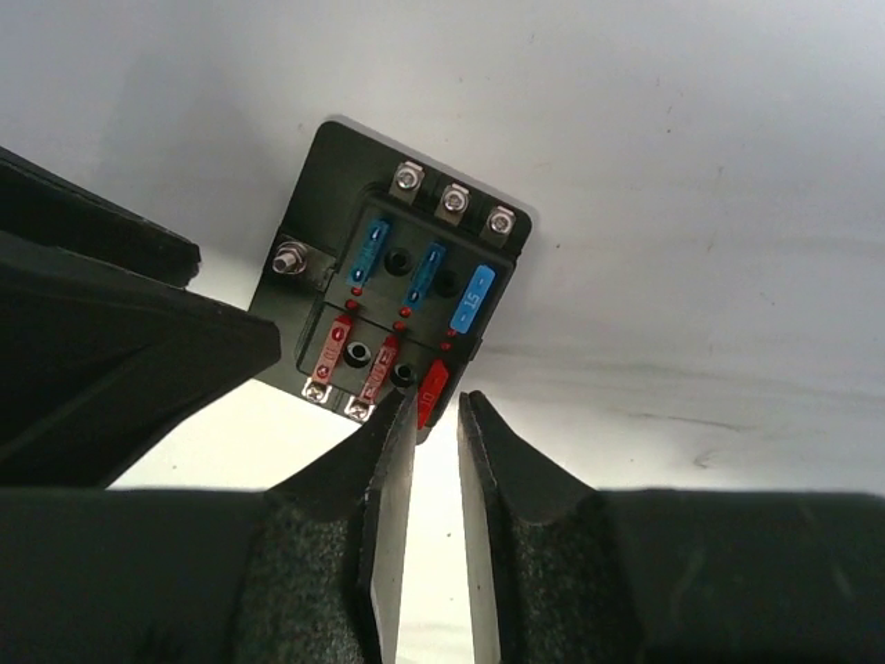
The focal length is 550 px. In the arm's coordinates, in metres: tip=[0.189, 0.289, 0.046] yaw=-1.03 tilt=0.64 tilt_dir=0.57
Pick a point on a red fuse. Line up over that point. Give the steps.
Red fuse: at (437, 376)
Going straight down, the gripper lands at: (430, 376)
Offset right in the picture ≈ 0.002 m
Offset up in the picture ≈ 0.000 m
Picture right, in the arm's axes = (cos(yaw), sin(yaw)) = (cos(-1.03), sin(-1.03)) = (0.515, -0.857)
Picture up, in the arm's axes = (-sin(yaw), cos(yaw)) = (0.857, 0.515)
Move = offset right * picture right + offset up * picture up = 0.002 * (0.515, -0.857) + 0.000 * (0.857, 0.515) = (0.001, -0.002) m
Goal = tip + move = (0.189, 0.289) + (0.001, -0.002) = (0.190, 0.287) m
Distance to move = sqrt(0.001^2 + (-0.002)^2) = 0.002 m
Lined up already (within 0.02 m)? 0.002 < 0.02, so yes
